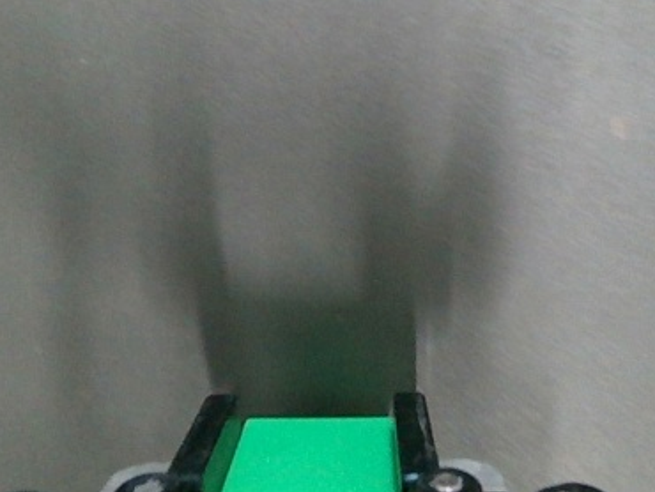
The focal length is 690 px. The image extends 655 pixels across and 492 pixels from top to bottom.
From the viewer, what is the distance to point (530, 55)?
0.473ft

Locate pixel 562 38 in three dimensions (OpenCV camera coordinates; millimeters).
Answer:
(50, -45, 143)

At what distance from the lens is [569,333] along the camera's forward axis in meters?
0.158

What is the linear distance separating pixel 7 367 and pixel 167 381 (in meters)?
0.041

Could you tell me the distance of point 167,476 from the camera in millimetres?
125

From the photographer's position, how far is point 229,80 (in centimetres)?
15.3

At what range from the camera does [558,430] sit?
0.536 ft

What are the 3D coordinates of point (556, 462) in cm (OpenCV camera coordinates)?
(5.5, 5.2, 16.5)

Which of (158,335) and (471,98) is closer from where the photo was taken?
(471,98)

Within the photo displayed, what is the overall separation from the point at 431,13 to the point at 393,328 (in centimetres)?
7.2

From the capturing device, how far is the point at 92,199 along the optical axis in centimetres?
16.4

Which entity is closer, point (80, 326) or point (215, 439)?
point (215, 439)

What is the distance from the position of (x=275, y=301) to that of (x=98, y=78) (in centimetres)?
6.6

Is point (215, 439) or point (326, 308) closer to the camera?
point (215, 439)

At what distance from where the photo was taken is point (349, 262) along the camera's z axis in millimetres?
160

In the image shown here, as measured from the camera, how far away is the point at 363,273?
0.526ft

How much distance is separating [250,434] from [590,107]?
10.1 centimetres

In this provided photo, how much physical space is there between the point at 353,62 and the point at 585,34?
5.0cm

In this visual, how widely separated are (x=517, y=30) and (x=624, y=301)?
0.216 feet

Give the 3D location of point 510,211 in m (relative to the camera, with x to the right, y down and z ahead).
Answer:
(0.041, -0.008, 0.153)

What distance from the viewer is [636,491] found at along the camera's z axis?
165 millimetres
